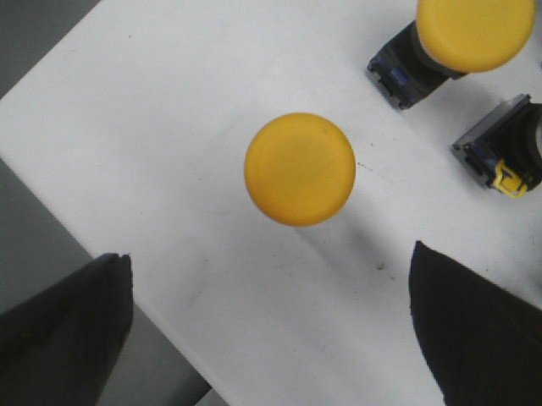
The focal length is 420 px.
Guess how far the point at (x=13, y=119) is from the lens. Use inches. Roughly 8.7 in.
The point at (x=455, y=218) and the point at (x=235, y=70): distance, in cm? Roughly 13.5 cm.
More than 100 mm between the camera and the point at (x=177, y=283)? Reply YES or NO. YES.
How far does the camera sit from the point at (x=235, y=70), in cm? Roughly 21.7 cm.
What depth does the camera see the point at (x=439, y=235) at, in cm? Roughly 21.3 cm.
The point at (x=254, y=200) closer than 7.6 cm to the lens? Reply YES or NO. NO.
